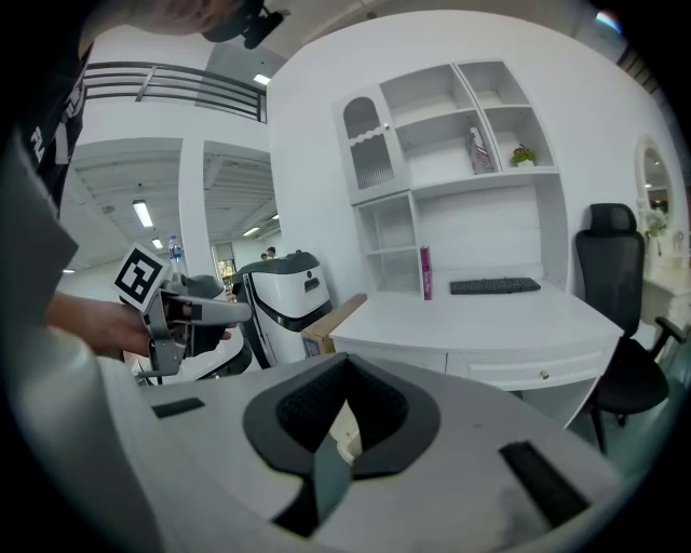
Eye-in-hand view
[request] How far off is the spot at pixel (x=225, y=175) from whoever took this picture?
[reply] It's about 215.3cm away.
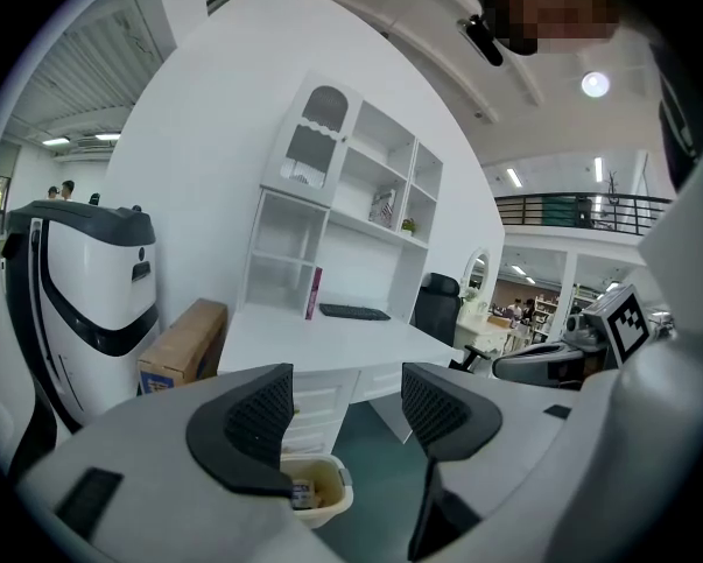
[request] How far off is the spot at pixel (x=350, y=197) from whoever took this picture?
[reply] It's about 105.1cm away.
